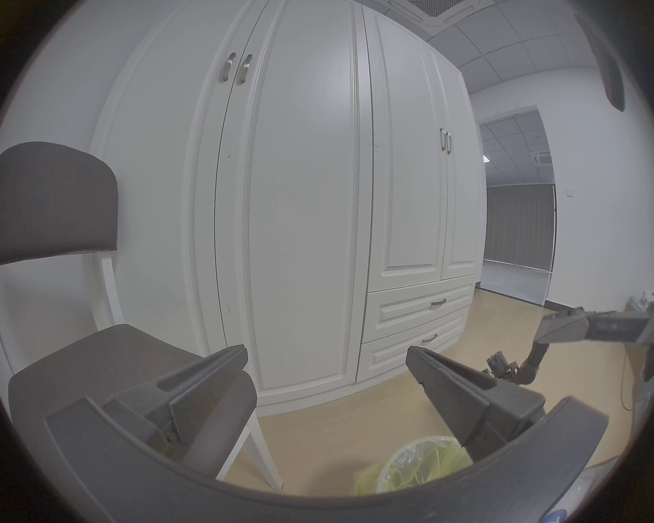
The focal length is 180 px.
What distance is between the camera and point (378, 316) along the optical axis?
1.815 ft

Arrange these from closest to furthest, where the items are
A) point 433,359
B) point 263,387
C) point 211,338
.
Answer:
1. point 433,359
2. point 211,338
3. point 263,387

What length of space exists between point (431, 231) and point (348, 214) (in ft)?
1.20

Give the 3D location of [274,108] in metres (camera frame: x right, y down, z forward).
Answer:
(-0.127, -0.372, 0.332)

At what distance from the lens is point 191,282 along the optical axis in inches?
13.12

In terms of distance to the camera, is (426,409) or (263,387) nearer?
(263,387)

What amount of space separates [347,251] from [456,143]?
76.6 cm

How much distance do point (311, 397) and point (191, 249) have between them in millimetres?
591

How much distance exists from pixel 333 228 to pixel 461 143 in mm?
822

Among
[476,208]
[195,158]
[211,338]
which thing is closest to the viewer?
[195,158]

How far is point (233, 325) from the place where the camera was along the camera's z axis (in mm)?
385

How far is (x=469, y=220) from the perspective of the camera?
0.71m

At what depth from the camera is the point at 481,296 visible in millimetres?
1697

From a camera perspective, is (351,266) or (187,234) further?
(351,266)

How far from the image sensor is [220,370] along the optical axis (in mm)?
66

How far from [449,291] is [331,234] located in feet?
2.13

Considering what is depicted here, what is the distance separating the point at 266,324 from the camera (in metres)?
0.42

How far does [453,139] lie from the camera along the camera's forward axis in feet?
1.95

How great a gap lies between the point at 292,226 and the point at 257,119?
0.28 metres

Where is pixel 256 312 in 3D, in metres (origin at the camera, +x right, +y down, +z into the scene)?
(-0.170, 0.122, 0.404)

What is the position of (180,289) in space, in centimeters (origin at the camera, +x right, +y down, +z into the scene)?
(-33.0, 6.2, 32.4)

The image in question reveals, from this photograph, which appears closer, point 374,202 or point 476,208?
point 374,202

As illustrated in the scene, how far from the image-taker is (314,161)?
39.6cm
